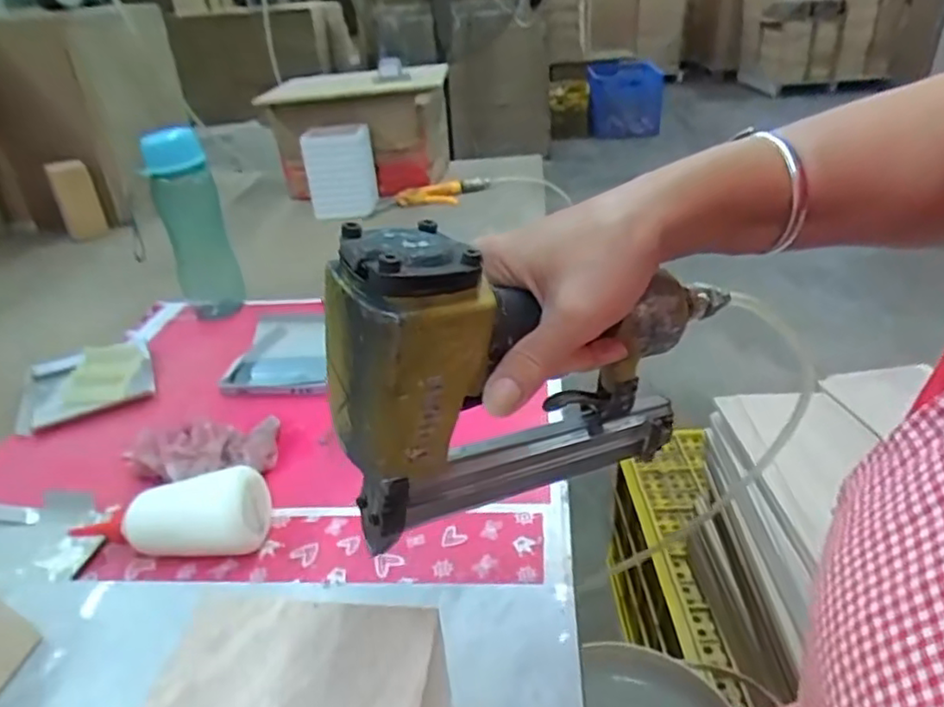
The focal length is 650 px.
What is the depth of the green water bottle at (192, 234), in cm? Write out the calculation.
Opposite edges: (165, 129), (223, 317)
Actual size ≈ 25.7 cm
Apparent size = sqrt((223 - 165)^2 + (317 - 129)^2) = 197 px
Distance from the camera = focal length * actual size / apparent size = 650 * 25.7 / 197 = 84.8 cm
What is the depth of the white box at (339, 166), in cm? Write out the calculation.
Opposite edges: (334, 125), (348, 218)
Actual size ≈ 17.7 cm
Apparent size = sqrt((348 - 334)^2 + (218 - 125)^2) = 94 px
Distance from the camera = focal length * actual size / apparent size = 650 * 17.7 / 94 = 122.4 cm
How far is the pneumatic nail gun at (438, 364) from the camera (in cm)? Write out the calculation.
Opposite edges: (324, 298), (730, 298)
Actual size ≈ 21.1 cm
Apparent size = 730 - 324 = 406 px
Distance from the camera = focal length * actual size / apparent size = 650 * 21.1 / 406 = 33.8 cm
